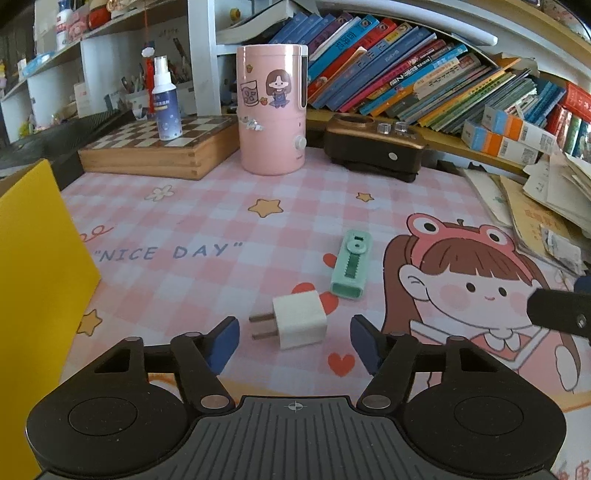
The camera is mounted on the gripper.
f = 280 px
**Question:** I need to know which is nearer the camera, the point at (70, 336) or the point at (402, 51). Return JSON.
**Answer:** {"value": "point at (70, 336)"}

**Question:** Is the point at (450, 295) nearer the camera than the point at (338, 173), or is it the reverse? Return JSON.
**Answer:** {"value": "point at (450, 295)"}

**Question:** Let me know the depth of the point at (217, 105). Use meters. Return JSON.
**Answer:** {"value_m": 0.400}

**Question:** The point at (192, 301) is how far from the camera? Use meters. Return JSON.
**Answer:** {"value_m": 0.187}

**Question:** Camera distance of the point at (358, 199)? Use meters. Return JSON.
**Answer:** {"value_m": 0.291}

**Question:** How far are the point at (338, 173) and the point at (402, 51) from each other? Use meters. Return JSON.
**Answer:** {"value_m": 0.259}

